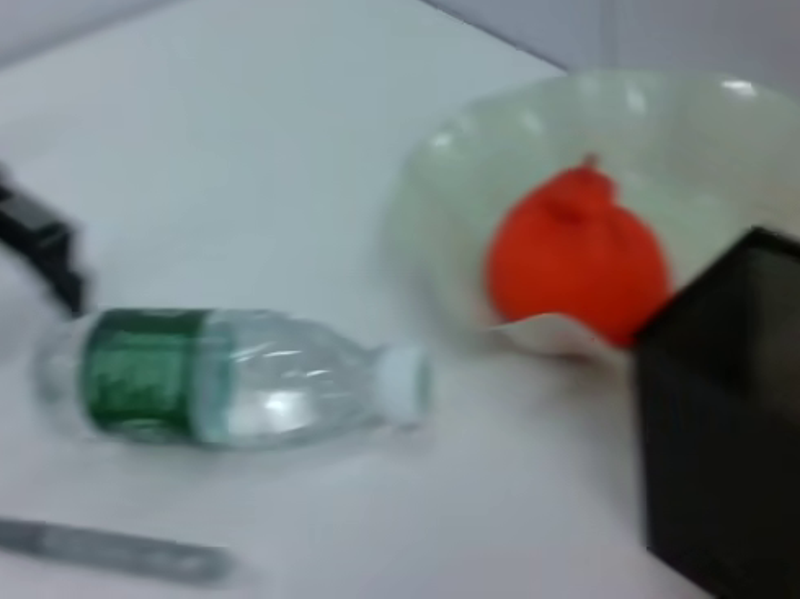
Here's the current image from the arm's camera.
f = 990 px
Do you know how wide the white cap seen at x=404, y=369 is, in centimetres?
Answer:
The real-world width of the white cap seen at x=404, y=369 is close to 2.4 centimetres.
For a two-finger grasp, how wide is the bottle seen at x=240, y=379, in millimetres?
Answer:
The real-world width of the bottle seen at x=240, y=379 is close to 58 millimetres.
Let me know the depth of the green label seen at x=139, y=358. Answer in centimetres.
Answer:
Along the camera's viewing axis, the green label seen at x=139, y=358 is 42.7 centimetres out.
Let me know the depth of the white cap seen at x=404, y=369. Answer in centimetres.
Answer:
Looking through the camera, the white cap seen at x=404, y=369 is about 40.8 centimetres away.
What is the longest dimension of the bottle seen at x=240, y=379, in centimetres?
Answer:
At full length, the bottle seen at x=240, y=379 measures close to 17.7 centimetres.
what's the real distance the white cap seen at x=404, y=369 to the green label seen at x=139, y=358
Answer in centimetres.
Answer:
In the real scene, the white cap seen at x=404, y=369 and the green label seen at x=139, y=358 are separated by 11.5 centimetres, point to point.
